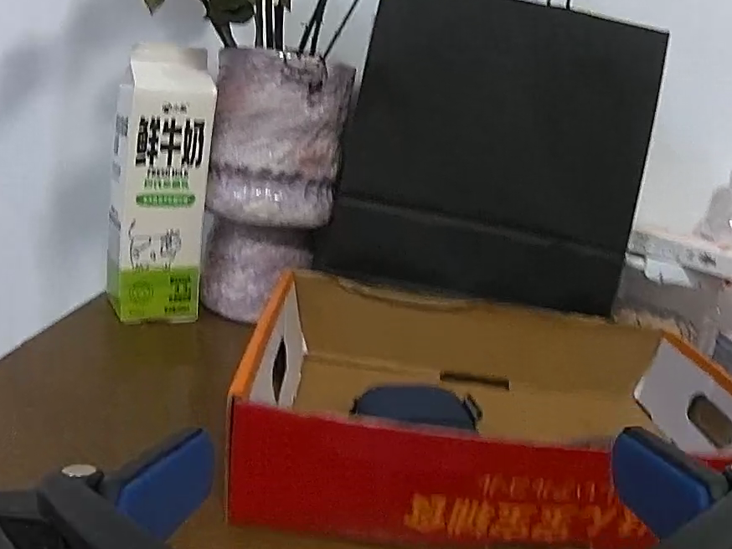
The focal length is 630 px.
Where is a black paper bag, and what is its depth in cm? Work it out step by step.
Position in the image: (498, 134)
Edges: (350, 119), (640, 181)
Apparent size = √((640 - 350)² + (181 - 119)²) = 297 px
True size ≈ 25.6 cm
Depth = focal length × true size / apparent size = 630 × 25.6 / 297 = 54.3 cm
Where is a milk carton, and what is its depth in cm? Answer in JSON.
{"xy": [163, 122], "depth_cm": 46.8}
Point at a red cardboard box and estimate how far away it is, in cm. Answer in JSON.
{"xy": [554, 383], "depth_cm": 52.8}
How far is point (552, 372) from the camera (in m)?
0.525
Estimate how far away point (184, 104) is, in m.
0.474
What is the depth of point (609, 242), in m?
0.532
